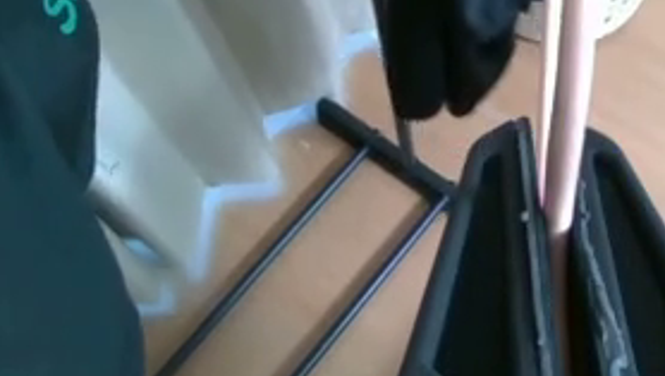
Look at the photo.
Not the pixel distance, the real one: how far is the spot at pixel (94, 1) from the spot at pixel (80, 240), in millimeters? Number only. 397
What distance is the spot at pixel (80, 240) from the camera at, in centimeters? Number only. 57.8
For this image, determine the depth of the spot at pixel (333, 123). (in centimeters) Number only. 138.1
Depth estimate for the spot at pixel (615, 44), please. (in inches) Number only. 53.6
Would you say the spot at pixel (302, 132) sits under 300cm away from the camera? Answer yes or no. yes
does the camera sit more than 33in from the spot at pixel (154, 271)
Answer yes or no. yes
